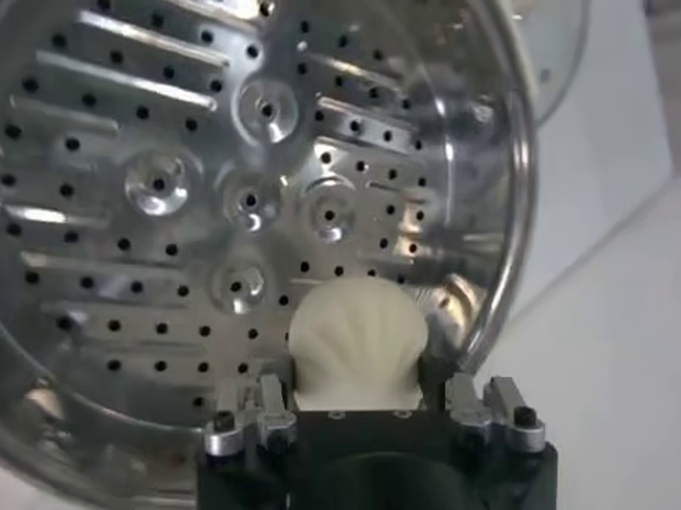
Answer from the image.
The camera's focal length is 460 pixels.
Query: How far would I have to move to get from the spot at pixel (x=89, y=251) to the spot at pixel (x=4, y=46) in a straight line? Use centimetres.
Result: 9.8
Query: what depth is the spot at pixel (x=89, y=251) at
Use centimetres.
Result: 23.3
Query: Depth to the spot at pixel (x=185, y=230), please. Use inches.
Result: 9.9
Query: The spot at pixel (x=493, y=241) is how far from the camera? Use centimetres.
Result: 29.0
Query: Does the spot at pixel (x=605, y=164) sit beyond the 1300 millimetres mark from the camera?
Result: no
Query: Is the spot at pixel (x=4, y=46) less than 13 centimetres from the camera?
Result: no
